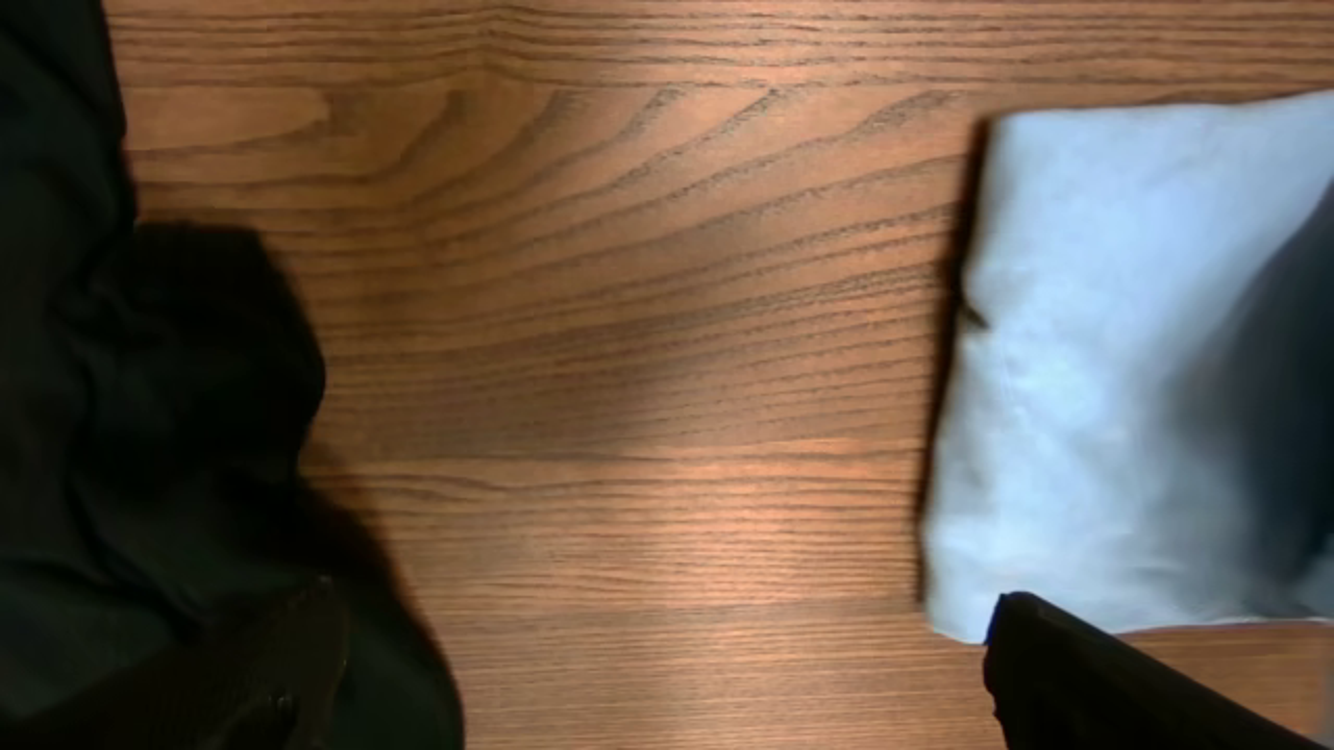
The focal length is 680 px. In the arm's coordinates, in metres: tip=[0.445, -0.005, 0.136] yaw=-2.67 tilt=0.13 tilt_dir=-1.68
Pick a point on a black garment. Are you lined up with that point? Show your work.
Black garment: at (163, 523)
Going straight down, the gripper lands at: (638, 331)
Error right in the image ≈ -0.142 m
Error up in the image ≈ -0.048 m
Image right, in the arm's axes = (cos(yaw), sin(yaw)) = (cos(-2.67), sin(-2.67)) = (-0.891, -0.454)
Image up, in the arm's axes = (-sin(yaw), cos(yaw)) = (0.454, -0.891)
Move = error right · image right + error up · image up = -0.142 · (-0.891, -0.454) + (-0.048) · (0.454, -0.891) = (0.105, 0.107) m
Goal = tip + move = (0.445, -0.005) + (0.105, 0.107) = (0.550, 0.102) m
Distance to move = √(0.105² + 0.107²) = 0.150 m
Lined up (within 0.02 m)? 0.150 ≥ 0.02, so no
